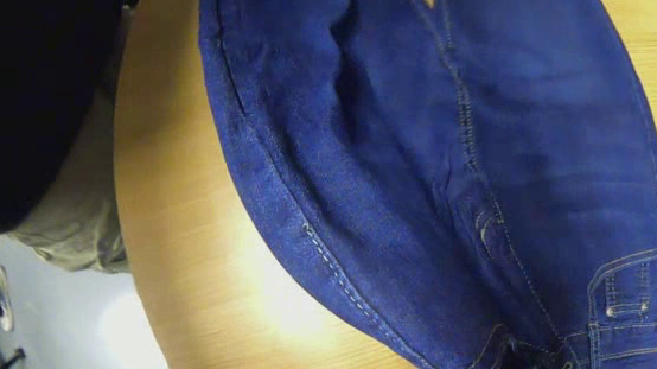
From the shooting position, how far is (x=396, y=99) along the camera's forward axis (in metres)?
0.252

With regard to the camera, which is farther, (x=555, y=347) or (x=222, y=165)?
(x=222, y=165)

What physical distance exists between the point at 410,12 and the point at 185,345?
33.2 centimetres

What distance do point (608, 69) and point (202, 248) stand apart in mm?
368

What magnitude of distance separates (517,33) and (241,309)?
0.322 meters

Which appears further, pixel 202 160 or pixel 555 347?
pixel 202 160

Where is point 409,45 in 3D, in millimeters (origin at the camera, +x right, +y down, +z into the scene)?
(53, -120, 269)

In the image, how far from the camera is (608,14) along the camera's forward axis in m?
0.272

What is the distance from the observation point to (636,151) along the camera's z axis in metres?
0.230

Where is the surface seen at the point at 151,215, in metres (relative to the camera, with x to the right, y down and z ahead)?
(-0.141, 0.022, 0.272)

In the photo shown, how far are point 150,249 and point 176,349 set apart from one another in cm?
8.2

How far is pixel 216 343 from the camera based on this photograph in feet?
0.787

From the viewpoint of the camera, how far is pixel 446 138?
0.800 ft

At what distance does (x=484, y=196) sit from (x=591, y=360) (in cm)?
15.6

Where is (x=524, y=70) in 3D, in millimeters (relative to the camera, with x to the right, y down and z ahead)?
(147, -108, 261)

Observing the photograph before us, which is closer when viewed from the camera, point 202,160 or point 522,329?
point 522,329

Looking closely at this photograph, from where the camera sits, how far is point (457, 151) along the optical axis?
241 millimetres

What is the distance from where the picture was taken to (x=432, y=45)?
0.882 feet

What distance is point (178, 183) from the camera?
27.6cm

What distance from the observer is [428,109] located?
25.0 cm

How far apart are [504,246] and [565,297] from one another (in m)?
0.061
